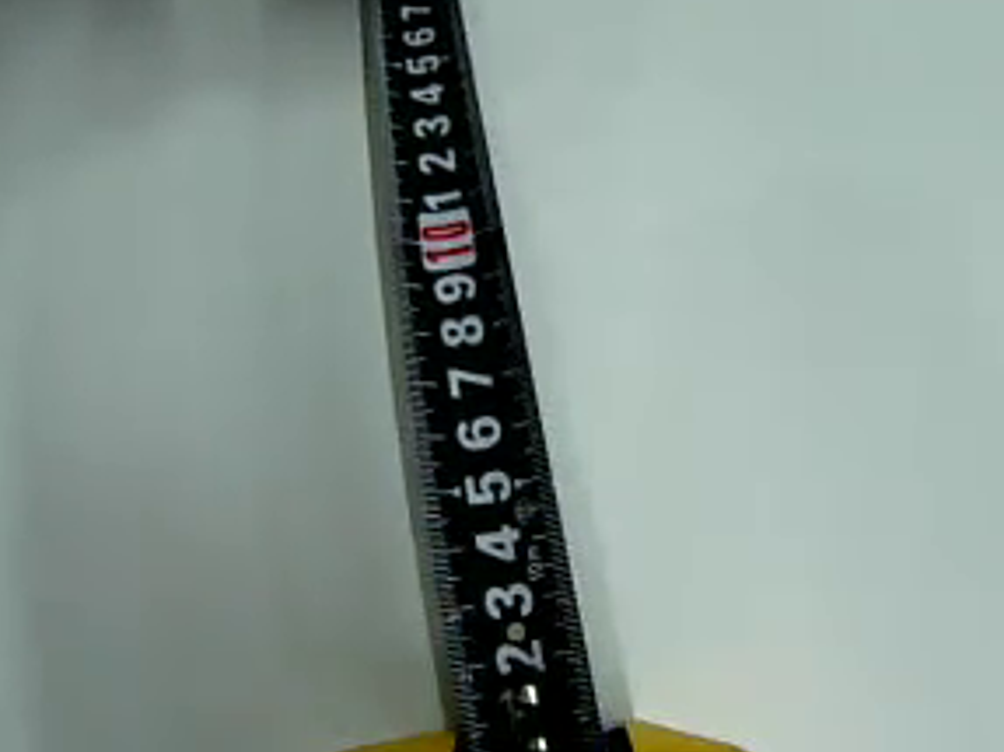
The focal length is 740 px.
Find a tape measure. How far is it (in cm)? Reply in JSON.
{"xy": [481, 487], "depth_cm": 12.0}
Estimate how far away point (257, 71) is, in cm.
18.0
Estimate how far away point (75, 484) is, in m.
0.142
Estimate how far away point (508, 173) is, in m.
0.168
